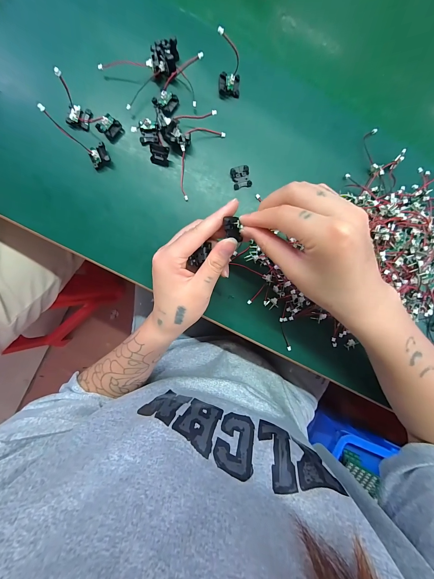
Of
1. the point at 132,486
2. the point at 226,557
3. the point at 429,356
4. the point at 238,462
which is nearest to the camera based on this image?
the point at 226,557

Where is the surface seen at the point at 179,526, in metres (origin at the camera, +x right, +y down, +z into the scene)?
(-0.025, 0.155, 0.155)

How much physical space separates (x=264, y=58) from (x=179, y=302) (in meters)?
0.297

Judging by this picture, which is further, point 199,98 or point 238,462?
point 199,98

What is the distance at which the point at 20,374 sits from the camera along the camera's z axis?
3.596 ft

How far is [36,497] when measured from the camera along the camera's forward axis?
15.4cm

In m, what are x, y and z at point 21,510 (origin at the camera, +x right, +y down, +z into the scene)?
(-0.121, 0.137, 0.146)

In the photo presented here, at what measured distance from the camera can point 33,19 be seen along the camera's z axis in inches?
10.17

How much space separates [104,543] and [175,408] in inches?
5.10

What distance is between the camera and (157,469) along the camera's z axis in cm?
19.1

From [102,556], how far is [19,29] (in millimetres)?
478

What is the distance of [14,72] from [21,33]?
40 mm

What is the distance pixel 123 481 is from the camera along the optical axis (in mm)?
179

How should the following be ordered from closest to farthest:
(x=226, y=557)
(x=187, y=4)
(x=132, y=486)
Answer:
(x=226, y=557) < (x=132, y=486) < (x=187, y=4)

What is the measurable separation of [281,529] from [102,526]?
0.407 feet

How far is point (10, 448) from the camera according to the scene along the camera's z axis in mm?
194

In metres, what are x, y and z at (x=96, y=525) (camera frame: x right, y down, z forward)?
(-0.075, 0.147, 0.148)

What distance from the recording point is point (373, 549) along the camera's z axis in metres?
0.162

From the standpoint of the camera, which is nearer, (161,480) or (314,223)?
(314,223)

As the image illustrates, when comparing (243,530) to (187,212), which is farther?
(187,212)

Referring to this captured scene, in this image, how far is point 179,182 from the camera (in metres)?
0.277

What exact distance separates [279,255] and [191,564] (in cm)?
20.4

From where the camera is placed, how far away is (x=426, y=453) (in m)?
0.233
